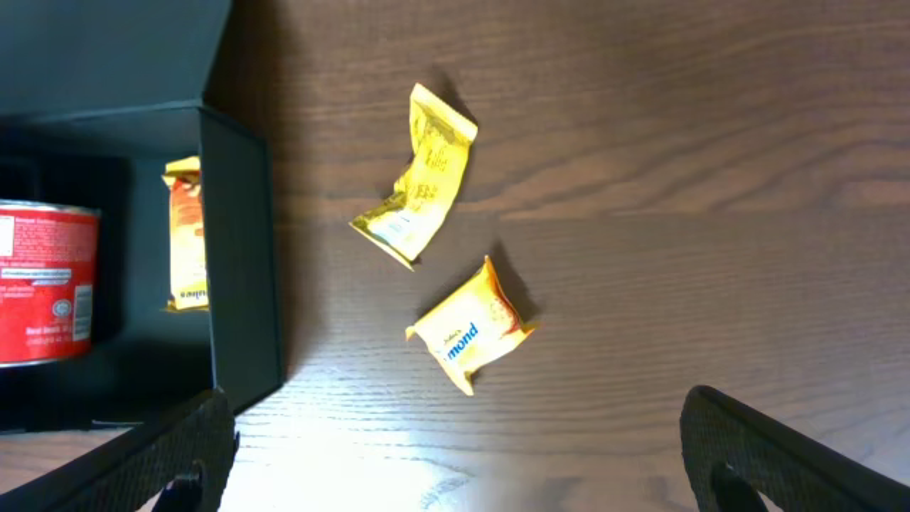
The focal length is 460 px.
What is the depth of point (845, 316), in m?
0.308
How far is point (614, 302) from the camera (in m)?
0.318
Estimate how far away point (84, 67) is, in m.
0.268
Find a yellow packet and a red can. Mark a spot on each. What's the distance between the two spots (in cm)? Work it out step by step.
Yellow packet: at (400, 225), depth ≈ 29.4 cm
Red can: at (49, 232), depth ≈ 28.4 cm
Offset in the image plane ≈ 21.8 cm
Depth offset = 29.4 - 28.4 = 1.0 cm
Straight-line distance = √(offset in the image plane² + depth offset²) = √(21.8² + 1.0²) = 21.8 cm
